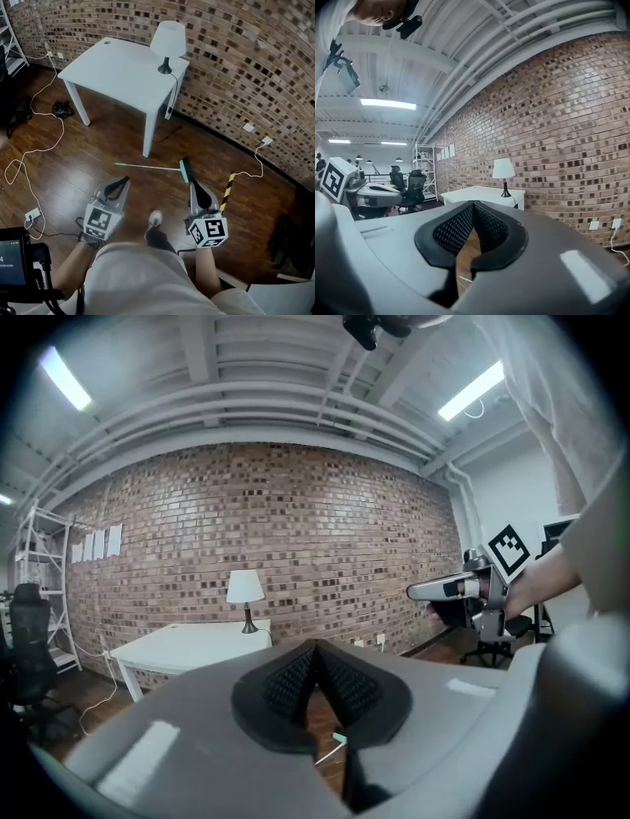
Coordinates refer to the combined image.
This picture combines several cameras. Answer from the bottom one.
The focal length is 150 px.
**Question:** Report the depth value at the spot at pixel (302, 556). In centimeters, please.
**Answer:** roughly 117.7 centimeters

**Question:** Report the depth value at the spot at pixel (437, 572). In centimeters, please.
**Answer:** roughly 163.4 centimeters

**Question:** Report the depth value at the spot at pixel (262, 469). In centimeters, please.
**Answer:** roughly 114.7 centimeters

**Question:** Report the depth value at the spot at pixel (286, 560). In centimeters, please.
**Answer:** roughly 114.0 centimeters

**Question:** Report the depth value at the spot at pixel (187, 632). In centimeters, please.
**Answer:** roughly 72.5 centimeters

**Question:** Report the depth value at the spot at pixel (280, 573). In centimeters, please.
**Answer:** roughly 112.0 centimeters

